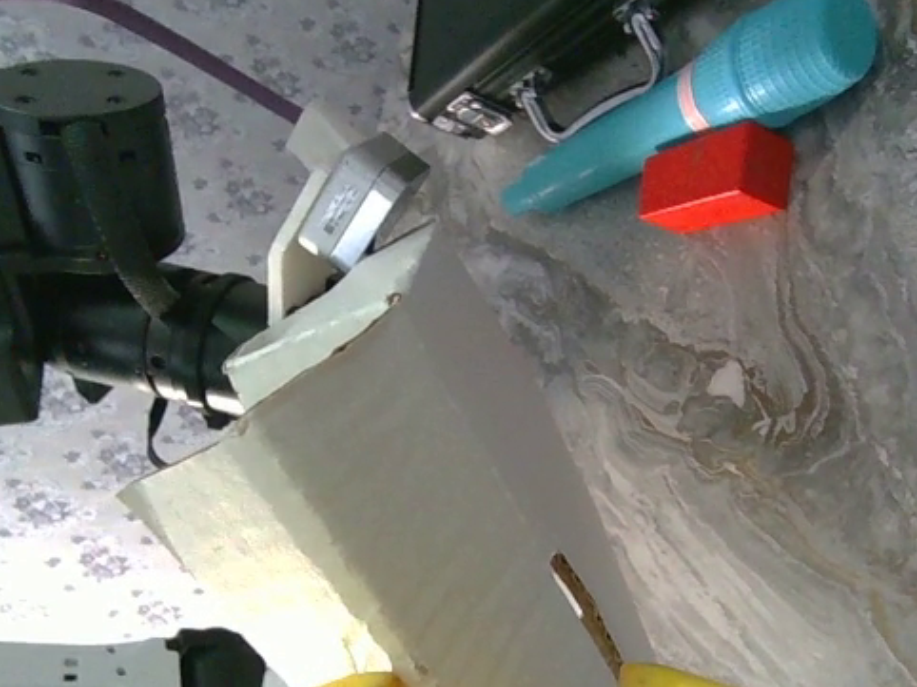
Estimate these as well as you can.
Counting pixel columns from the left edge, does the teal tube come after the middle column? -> Yes
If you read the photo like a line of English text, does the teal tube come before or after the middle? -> After
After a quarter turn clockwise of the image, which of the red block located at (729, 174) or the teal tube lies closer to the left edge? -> The red block
